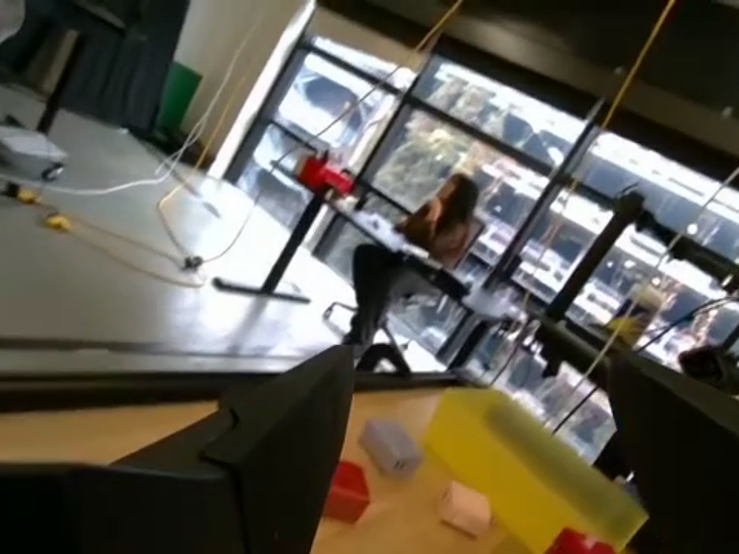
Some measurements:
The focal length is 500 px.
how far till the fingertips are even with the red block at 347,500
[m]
0.217m

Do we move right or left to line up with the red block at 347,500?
left

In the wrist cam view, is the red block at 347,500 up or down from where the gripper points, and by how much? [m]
0.246m down

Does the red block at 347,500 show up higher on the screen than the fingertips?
no

